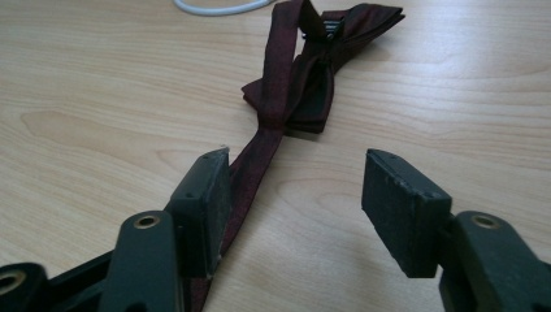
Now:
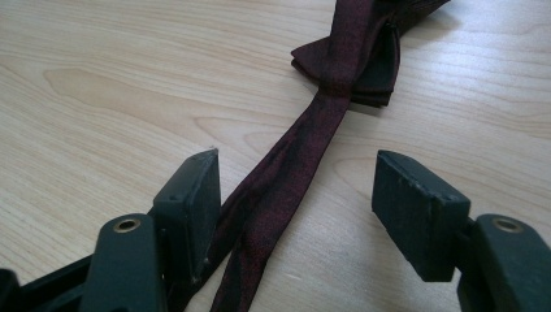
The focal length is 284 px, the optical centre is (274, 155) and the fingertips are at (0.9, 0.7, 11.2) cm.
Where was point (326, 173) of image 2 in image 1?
[269, 195]
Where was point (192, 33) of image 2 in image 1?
[158, 73]
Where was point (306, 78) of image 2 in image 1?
[255, 111]
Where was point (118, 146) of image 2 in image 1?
[89, 181]
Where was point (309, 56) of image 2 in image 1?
[257, 92]
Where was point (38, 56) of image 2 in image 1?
[16, 101]
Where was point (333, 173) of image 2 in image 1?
[275, 194]
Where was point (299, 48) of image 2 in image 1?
[249, 85]
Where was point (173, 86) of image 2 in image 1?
[139, 123]
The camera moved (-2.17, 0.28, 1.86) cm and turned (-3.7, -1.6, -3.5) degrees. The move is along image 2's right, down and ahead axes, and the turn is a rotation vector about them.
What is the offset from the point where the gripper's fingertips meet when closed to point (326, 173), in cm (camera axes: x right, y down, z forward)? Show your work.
In image 1: (269, 195)
Lens distortion: small
With the camera's turn undone = (269, 195) rotated by (3.7, 1.6, 3.5) degrees = (275, 176)
Disparity in x = 275 - 326 = -51 px
Pixels from centre = 275 - 274 = 1 px
Depth = (focal length * move right - pixels from centre * move ahead) / disparity = (284 * (-2.17) - 1 * 1.86) / (-51) = (-616.28 - 1.86) / (-51) = -618.14 / (-51) = 12.1 cm
Right of the camera = (x - centre x) * depth / focal length = (326 - 274) * 12.1 / 284 = 2.2 cm
Down from the camera = (y - centre y) * depth / focal length = (173 - 155) * 12.1 / 284 = 0.8 cm
From the fingertips = (right, down, depth) - fingertips = (2.2, 0.8, 12.1) - (0.9, 0.7, 11.2) = (1.3, 0.1, 0.9) cm
Between the fingers? maybe
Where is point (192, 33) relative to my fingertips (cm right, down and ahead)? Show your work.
In image 1: (158, 73)
Lens distortion: small
With the camera's turn undone = (158, 73) rotated by (3.7, 1.6, 3.5) degrees = (171, 47)
Disparity in x = 171 - 192 = -21 px
Pixels from centre = 171 - 274 = -103 px
Depth = (focal length * move right - pixels from centre * move ahead) / disparity = (284 * (-2.17) - (-103) * 1.86) / (-21) = (-616.28 - (-191.58)) / (-21) = -424.7 / (-21) = 20.2 cm
Right of the camera = (x - centre x) * depth / focal length = (192 - 274) * 20.2 / 284 = -5.8 cm
Down from the camera = (y - centre y) * depth / focal length = (33 - 155) * 20.2 / 284 = -8.7 cm
From the fingertips = (right, down, depth) - fingertips = (-5.8, -8.7, 20.2) - (0.9, 0.7, 11.2) = (-6.7, -9.4, 9.0) cm
Between the fingers? no
